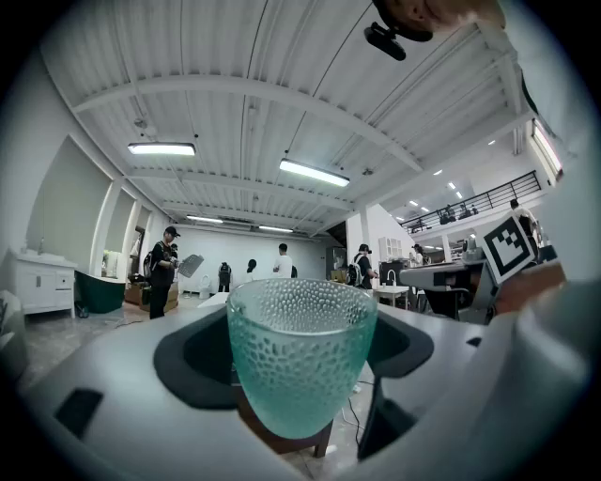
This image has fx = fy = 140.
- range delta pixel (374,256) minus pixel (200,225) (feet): -4.5
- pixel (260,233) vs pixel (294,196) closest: pixel (294,196)
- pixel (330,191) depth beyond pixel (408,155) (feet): 4.8
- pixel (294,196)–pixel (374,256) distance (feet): 7.6
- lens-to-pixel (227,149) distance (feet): 6.5
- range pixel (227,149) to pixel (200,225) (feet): 11.7
